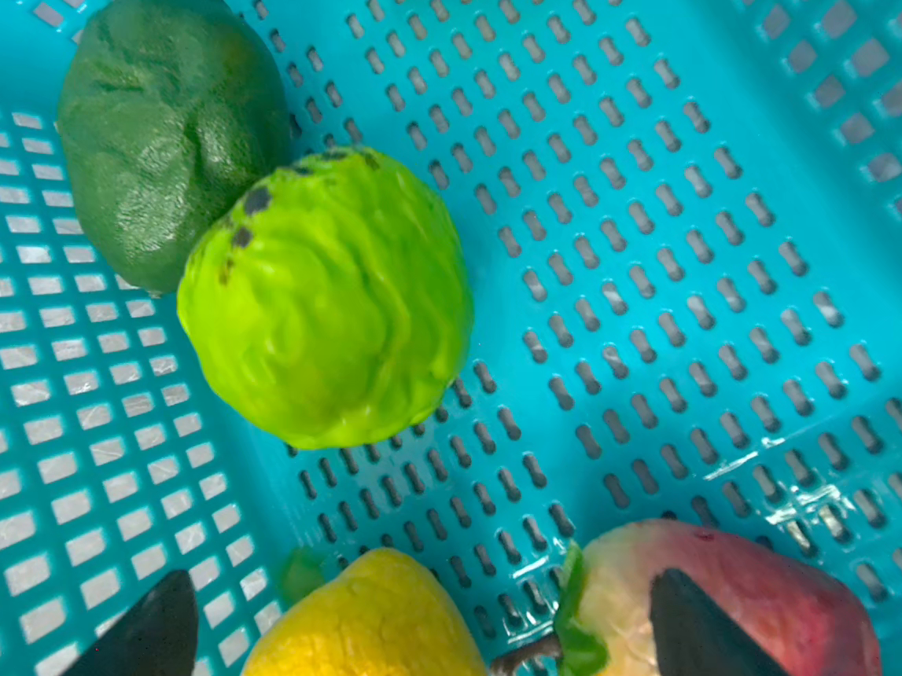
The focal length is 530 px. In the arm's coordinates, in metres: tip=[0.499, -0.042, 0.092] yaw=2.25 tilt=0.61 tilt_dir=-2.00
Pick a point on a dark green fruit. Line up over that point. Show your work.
Dark green fruit: pixel (166, 130)
Going straight down, the gripper lands at: (497, 494)
Gap right in the image: about -0.079 m
Gap up in the image: about 0.095 m
Image right, in the arm's axes = (cos(yaw), sin(yaw)) = (cos(2.25), sin(2.25)) = (-0.628, 0.778)
Image up, in the arm's axes = (-sin(yaw), cos(yaw)) = (-0.778, -0.628)
Move = gap right * image right + gap up * image up = -0.079 * (-0.628, 0.778) + 0.095 * (-0.778, -0.628) = (-0.024, -0.121) m
New position = tip + move = (0.499, -0.042) + (-0.024, -0.121) = (0.475, -0.163) m
Distance to move = sqrt((-0.024)^2 + (-0.121)^2) = 0.123 m
Already lined up (within 0.02 m)? 0.123 >= 0.02, so no
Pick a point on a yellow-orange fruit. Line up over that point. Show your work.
Yellow-orange fruit: pixel (363, 672)
Going straight down, the gripper lands at: (497, 494)
Gap right in the image: about -0.021 m
Gap up in the image: about -0.024 m
Image right, in the arm's axes = (cos(yaw), sin(yaw)) = (cos(2.25), sin(2.25)) = (-0.628, 0.778)
Image up, in the arm's axes = (-sin(yaw), cos(yaw)) = (-0.778, -0.628)
Move = gap right * image right + gap up * image up = -0.021 * (-0.628, 0.778) + (-0.024) * (-0.778, -0.628) = (0.032, -0.001) m
New position = tip + move = (0.499, -0.042) + (0.032, -0.001) = (0.531, -0.043) m
Distance to move = sqrt(0.032^2 + (-0.001)^2) = 0.032 m
Already lined up (within 0.02 m)? 0.032 >= 0.02, so no
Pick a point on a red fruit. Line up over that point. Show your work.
Red fruit: pixel (773, 599)
Going straight down, the gripper lands at: (497, 494)
Gap right in the image: about 0.064 m
Gap up in the image: about -0.005 m
Image right, in the arm's axes = (cos(yaw), sin(yaw)) = (cos(2.25), sin(2.25)) = (-0.628, 0.778)
Image up, in the arm's axes = (-sin(yaw), cos(yaw)) = (-0.778, -0.628)
Move = gap right * image right + gap up * image up = 0.064 * (-0.628, 0.778) + (-0.005) * (-0.778, -0.628) = (-0.036, 0.053) m
New position = tip + move = (0.499, -0.042) + (-0.036, 0.053) = (0.463, 0.011) m
Distance to move = sqrt((-0.036)^2 + 0.053^2) = 0.064 m
Already lined up (within 0.02 m)? 0.064 >= 0.02, so no
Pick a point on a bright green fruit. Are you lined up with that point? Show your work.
Bright green fruit: pixel (325, 300)
Going straight down, the gripper lands at: (497, 494)
Gap right in the image: about -0.030 m
Gap up in the image: about 0.052 m
Image right, in the arm's axes = (cos(yaw), sin(yaw)) = (cos(2.25), sin(2.25)) = (-0.628, 0.778)
Image up, in the arm's axes = (-sin(yaw), cos(yaw)) = (-0.778, -0.628)
Move = gap right * image right + gap up * image up = -0.030 * (-0.628, 0.778) + 0.052 * (-0.778, -0.628) = (-0.022, -0.056) m
New position = tip + move = (0.499, -0.042) + (-0.022, -0.056) = (0.477, -0.098) m
Distance to move = sqrt((-0.022)^2 + (-0.056)^2) = 0.060 m
Lined up (within 0.02 m)? 0.060 >= 0.02, so no
